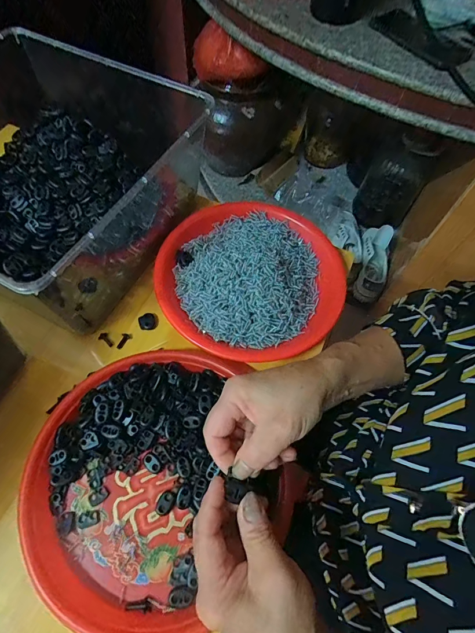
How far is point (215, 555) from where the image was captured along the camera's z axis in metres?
0.233

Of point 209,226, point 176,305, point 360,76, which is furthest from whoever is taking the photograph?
point 360,76

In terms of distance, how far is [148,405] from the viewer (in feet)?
1.147

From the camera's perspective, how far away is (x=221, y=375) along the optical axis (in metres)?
0.368

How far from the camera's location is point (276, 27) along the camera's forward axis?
0.556 meters

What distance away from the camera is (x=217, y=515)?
0.808ft

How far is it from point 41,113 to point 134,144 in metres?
0.128

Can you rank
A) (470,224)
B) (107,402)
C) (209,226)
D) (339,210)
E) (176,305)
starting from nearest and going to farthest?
(107,402) → (176,305) → (209,226) → (470,224) → (339,210)

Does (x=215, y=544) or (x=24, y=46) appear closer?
(x=215, y=544)

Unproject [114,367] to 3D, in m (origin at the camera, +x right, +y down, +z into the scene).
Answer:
(-0.128, 0.054, 0.364)

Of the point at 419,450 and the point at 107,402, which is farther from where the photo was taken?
the point at 107,402

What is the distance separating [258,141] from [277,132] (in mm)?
66

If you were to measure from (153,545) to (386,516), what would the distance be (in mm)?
203

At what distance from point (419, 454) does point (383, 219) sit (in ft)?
3.528

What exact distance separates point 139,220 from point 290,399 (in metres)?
0.303

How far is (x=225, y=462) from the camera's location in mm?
269

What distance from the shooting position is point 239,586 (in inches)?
8.88

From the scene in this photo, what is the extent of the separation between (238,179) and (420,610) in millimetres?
1132

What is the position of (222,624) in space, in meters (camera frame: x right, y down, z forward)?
(-0.009, 0.190, 0.215)

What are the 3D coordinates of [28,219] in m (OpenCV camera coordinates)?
(-0.257, -0.119, 0.428)

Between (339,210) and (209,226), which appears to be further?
(339,210)

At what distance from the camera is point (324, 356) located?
291mm

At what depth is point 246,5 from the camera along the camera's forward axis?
57.7 centimetres
